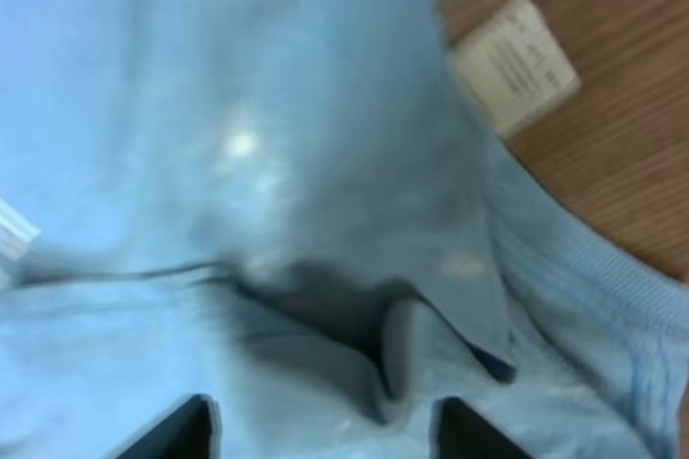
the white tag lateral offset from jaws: right by 0.051 m
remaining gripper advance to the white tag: 0.061 m
